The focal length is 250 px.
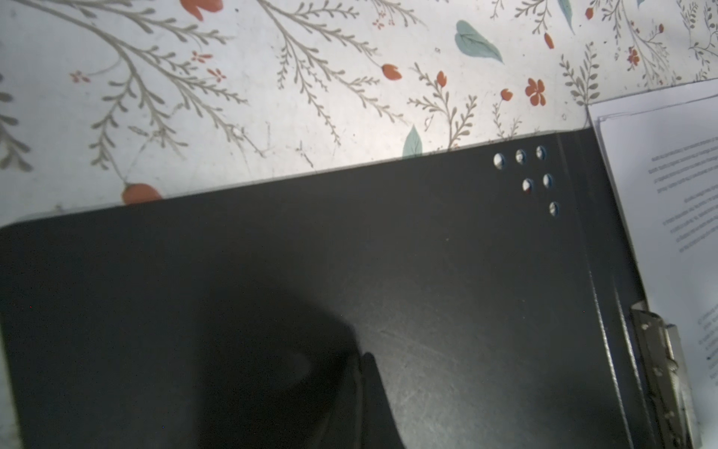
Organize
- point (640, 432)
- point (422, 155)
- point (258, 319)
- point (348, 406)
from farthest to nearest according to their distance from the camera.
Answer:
1. point (640, 432)
2. point (422, 155)
3. point (258, 319)
4. point (348, 406)

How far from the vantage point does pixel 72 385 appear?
0.074 metres

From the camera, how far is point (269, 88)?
0.330 ft

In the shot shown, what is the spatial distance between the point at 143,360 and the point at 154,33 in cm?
10.5

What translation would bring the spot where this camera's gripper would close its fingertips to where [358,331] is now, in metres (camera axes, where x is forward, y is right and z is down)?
(0.006, 0.001, -0.011)

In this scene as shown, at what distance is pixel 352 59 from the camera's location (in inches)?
4.45

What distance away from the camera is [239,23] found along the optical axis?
9.9 cm

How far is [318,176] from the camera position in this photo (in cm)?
10.2

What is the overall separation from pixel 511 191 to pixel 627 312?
0.341 feet

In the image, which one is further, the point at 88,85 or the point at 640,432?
the point at 640,432

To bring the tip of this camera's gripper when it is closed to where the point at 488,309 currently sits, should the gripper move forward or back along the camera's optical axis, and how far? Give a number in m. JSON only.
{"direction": "forward", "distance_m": 0.026}

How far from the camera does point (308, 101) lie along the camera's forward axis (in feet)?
0.344

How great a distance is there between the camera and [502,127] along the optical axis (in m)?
0.136

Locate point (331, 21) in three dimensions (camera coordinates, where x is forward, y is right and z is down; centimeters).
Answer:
(11.2, -1.2, -8.4)

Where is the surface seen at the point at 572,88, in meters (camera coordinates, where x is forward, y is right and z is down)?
(0.157, 0.133, -0.079)

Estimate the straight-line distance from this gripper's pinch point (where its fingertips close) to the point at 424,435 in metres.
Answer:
0.043

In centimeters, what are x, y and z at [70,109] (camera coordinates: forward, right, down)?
(8.1, -9.3, -3.4)

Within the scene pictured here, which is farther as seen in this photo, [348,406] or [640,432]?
[640,432]

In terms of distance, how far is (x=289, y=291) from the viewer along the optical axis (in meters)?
0.094

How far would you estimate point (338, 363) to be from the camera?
97mm

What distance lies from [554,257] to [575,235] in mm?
21

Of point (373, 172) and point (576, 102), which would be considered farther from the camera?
point (576, 102)

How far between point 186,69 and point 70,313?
0.273 feet

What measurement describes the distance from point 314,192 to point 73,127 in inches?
3.09

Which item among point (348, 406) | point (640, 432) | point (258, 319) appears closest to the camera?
point (348, 406)

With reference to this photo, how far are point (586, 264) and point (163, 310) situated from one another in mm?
202

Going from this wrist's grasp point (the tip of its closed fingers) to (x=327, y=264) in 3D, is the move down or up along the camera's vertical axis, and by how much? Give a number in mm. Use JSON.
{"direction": "up", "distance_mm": 36}
